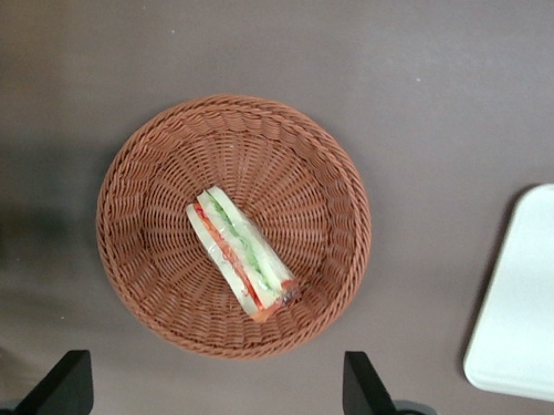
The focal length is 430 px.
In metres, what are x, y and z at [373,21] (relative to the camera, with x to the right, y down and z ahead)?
(0.099, -0.193, 0.455)

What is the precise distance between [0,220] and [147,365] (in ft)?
0.857

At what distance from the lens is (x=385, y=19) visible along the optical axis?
45.5cm

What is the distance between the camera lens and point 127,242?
1.579 ft

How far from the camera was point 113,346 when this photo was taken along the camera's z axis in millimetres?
548

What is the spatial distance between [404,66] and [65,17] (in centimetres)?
36.6

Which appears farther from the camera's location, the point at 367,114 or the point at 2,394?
the point at 2,394

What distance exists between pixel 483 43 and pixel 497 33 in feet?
0.050

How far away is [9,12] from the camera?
17.77 inches

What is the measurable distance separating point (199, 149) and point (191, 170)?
0.026m

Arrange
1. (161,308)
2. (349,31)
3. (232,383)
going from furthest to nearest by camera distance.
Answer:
(232,383), (161,308), (349,31)

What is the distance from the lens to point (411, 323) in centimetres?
53.7

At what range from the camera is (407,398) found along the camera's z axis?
1.848 ft

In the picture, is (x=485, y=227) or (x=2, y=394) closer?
(x=485, y=227)

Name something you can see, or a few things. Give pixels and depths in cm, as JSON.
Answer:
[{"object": "basket", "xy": [326, 169], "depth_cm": 45.4}, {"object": "tray", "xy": [550, 292], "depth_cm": 52.3}, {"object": "sandwich", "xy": [240, 255], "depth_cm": 41.8}]

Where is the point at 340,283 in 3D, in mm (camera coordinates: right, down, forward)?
(68, 83, 470)

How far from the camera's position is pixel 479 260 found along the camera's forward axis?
517 millimetres

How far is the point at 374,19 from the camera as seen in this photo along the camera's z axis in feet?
1.492
